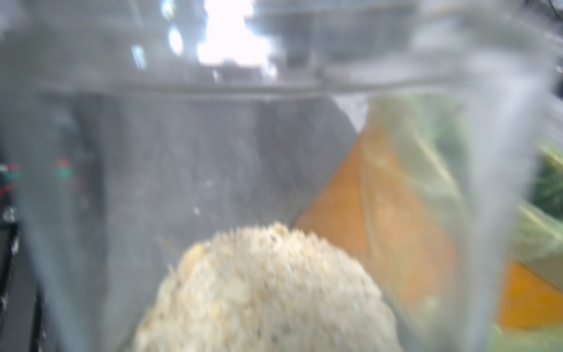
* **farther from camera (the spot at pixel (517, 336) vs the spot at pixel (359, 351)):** The spot at pixel (517, 336).
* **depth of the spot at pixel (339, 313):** 9.7 centimeters.
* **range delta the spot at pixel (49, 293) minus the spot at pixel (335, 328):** 14.2 centimeters.
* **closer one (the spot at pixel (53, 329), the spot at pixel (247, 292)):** The spot at pixel (247, 292).
